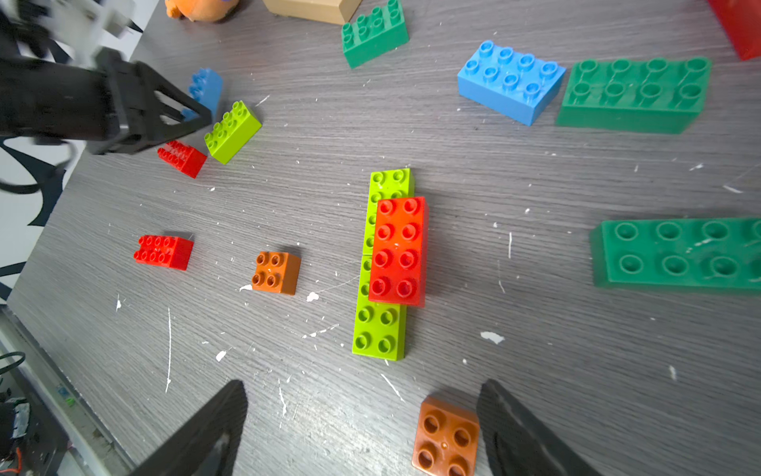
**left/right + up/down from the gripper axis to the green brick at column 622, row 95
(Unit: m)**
0.147 m right; 0.089 m up

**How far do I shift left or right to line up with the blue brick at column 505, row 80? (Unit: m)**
0.095 m right

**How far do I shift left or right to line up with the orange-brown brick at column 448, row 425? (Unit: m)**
0.044 m right

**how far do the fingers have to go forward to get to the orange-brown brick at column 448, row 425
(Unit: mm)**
roughly 26 mm

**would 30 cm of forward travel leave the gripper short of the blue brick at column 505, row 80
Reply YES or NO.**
NO

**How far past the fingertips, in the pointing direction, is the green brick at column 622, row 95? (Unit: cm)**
roughly 11.2 cm

